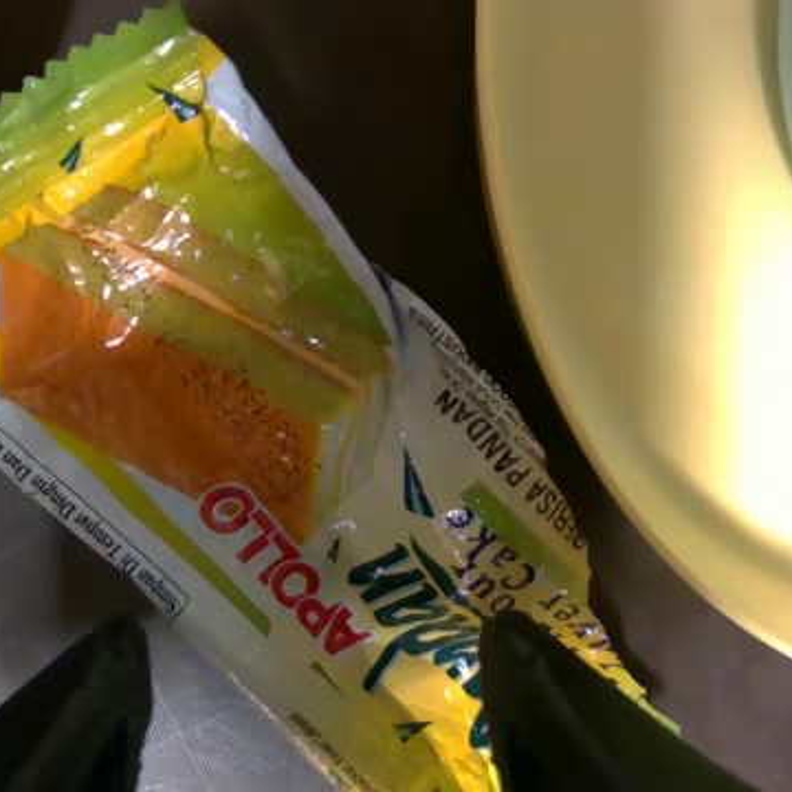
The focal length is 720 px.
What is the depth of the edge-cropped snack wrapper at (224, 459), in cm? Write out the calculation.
Real size ≈ 5.3 cm
Edge pixels: (106, 557), (419, 299)
Size in pixels = √((419 - 106)² + (557 - 299)²) = 406 px
Distance = focal length × real size / size in pixels = 720 × 5.3 / 406 = 9.4 cm
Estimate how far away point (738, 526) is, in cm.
11.1
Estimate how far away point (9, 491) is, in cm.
10.0
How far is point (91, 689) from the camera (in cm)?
7.5
